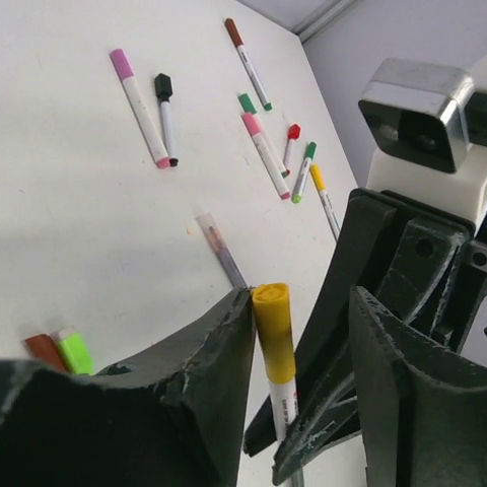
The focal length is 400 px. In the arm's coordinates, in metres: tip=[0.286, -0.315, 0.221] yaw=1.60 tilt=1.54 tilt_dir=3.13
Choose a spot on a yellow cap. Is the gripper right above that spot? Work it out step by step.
Yellow cap: at (271, 298)
Spot straight below the gripper: (64, 393)
Gap right in the picture ≈ -0.019 m, after correcting for the viewing angle (in raw pixels, the point is right of the landing spot)
Gap up in the picture ≈ -0.011 m, after correcting for the viewing angle (in raw pixels, the point is above the landing spot)
Picture right, in the arm's axes = (cos(yaw), sin(yaw)) = (cos(1.60), sin(1.60)) = (-0.029, 1.000)
Picture up, in the arm's axes = (-sin(yaw), cos(yaw)) = (-1.000, -0.029)
Move = gap right · picture right + gap up · picture up = -0.019 · (-0.029, 1.000) + (-0.011) · (-1.000, -0.029) = (0.012, -0.019) m
New position = tip + move = (0.286, -0.315) + (0.012, -0.019) = (0.298, -0.334) m
Length of the move = √(0.012² + (-0.019)²) = 0.022 m
Lined up (within 0.02 m)? 0.022 ≥ 0.02, so no
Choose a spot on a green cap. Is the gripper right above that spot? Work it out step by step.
Green cap: at (244, 98)
Spot straight below the gripper: (64, 393)
Gap right in the picture ≈ 0.079 m
Gap up in the picture ≈ 0.396 m
Picture right, in the arm's axes = (cos(yaw), sin(yaw)) = (cos(1.60), sin(1.60)) = (-0.029, 1.000)
Picture up, in the arm's axes = (-sin(yaw), cos(yaw)) = (-1.000, -0.029)
Move = gap right · picture right + gap up · picture up = 0.079 · (-0.029, 1.000) + 0.396 · (-1.000, -0.029) = (-0.398, 0.068) m
New position = tip + move = (0.286, -0.315) + (-0.398, 0.068) = (-0.112, -0.247) m
Length of the move = √((-0.398)² + 0.068²) = 0.404 m
Lined up (within 0.02 m)? 0.404 ≥ 0.02, so no
